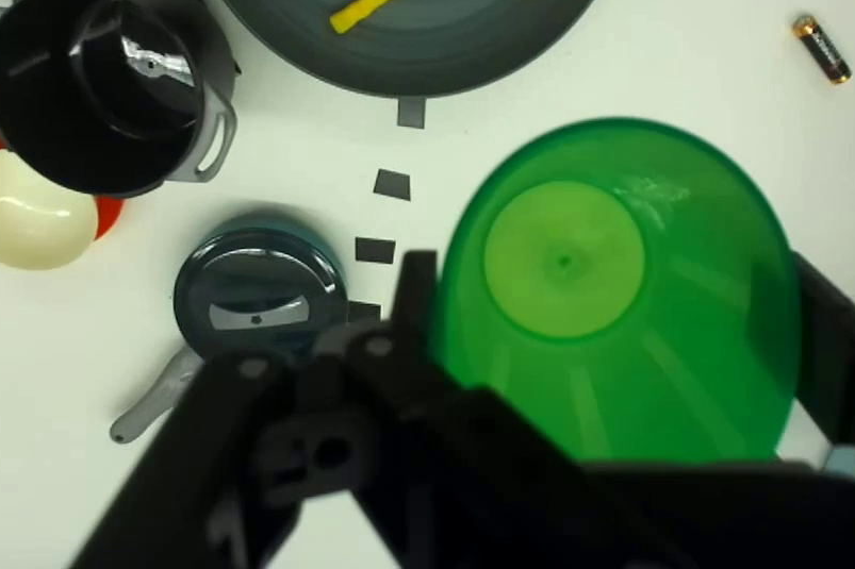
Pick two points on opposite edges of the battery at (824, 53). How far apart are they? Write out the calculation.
Actual span ≈ 5.2 cm
Edges: (798, 18), (846, 81)
Span in pixels = √((846 − 798)² + (81 − 18)²) = 79 px
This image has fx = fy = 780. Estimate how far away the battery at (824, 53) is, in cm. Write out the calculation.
Distance from the camera = focal length × actual span / span in pixels = 780 × 5.2 / 79 = 51.3 cm
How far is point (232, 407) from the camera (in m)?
0.104
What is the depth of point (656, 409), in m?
0.169
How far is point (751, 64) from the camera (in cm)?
50.2
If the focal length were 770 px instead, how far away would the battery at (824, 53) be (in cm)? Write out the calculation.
Distance from the camera = focal length × actual span / span in pixels = 770 × 5.2 / 79 = 50.7 cm
